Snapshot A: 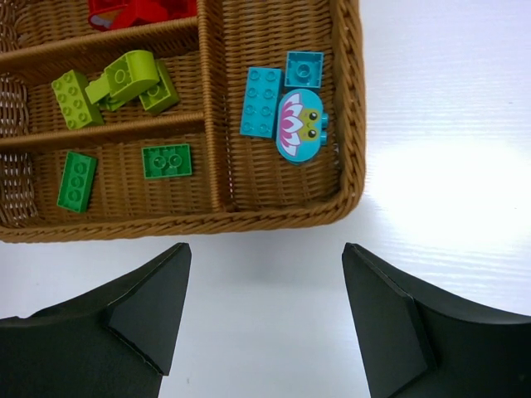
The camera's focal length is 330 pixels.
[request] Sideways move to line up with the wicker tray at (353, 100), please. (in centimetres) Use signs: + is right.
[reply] +6.8
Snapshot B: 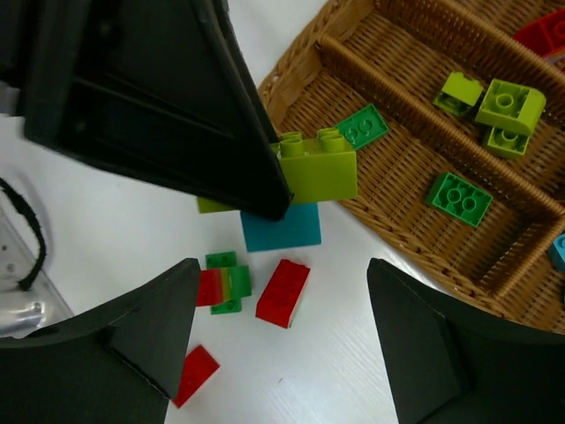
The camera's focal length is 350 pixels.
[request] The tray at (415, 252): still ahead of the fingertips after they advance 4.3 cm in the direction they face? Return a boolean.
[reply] True
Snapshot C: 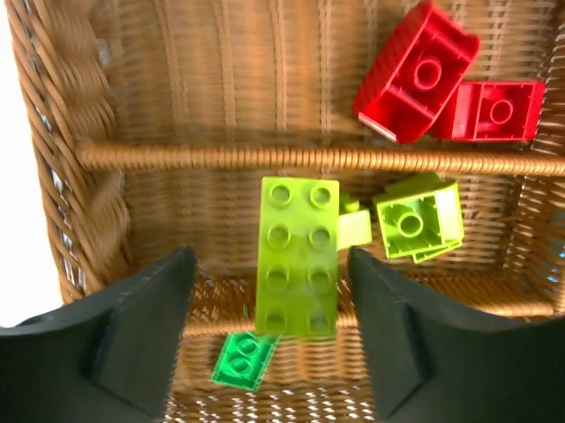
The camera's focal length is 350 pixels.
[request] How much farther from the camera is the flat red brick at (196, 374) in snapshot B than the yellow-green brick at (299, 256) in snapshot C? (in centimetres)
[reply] 21.8
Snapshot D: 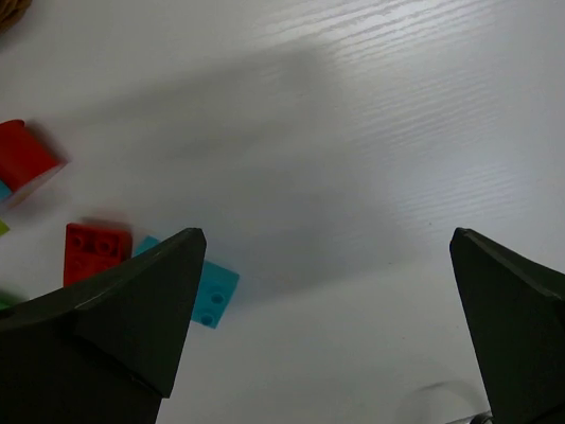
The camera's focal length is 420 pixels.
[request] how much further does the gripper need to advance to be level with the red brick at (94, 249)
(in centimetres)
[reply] 4.6
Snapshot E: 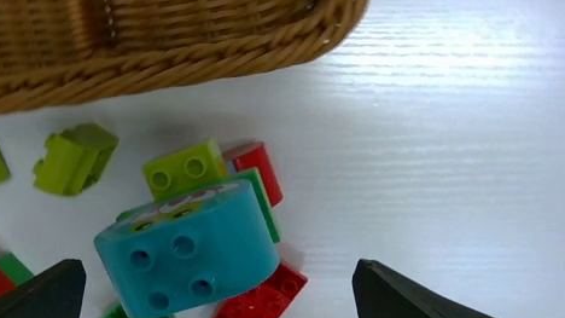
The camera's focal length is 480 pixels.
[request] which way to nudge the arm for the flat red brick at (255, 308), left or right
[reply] right
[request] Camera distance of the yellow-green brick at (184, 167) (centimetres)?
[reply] 20.0
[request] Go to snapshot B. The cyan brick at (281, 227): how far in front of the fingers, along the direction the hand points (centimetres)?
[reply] 0.8
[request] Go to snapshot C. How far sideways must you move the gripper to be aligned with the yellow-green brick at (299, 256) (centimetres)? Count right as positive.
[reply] +1.2
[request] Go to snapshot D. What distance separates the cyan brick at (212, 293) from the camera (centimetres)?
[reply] 25.8
